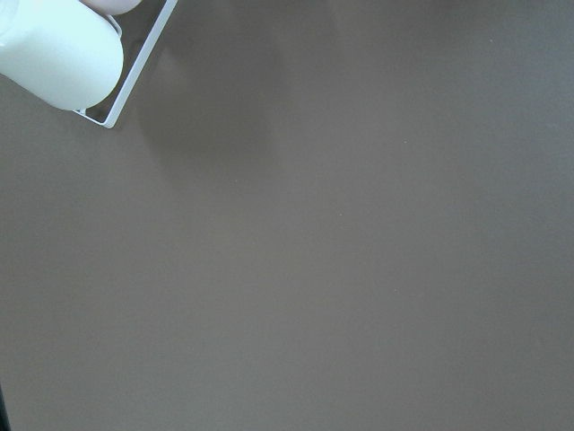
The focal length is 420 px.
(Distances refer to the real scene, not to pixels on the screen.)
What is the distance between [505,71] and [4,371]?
0.523m

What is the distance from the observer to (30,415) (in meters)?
0.375

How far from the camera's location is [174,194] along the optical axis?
37.2cm

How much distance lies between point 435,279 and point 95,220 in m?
0.306

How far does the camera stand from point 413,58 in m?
0.369

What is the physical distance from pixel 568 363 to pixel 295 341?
9.39 inches

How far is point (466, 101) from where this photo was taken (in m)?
0.368

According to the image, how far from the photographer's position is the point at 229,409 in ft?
1.210

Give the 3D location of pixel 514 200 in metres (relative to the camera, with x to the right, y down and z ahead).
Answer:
(0.199, -0.015, 0.366)

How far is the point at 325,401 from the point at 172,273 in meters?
0.176

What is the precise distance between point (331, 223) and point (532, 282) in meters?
0.182

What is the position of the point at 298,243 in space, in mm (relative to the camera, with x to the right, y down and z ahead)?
(10, 23, 368)

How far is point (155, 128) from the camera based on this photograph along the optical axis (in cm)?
37.3

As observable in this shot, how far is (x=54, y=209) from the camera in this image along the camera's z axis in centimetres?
37.5

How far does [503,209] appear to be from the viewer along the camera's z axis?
1.200 feet

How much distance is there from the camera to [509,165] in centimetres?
36.6

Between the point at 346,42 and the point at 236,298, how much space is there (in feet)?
0.810

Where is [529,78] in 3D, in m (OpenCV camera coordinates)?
(0.214, -0.123, 0.367)
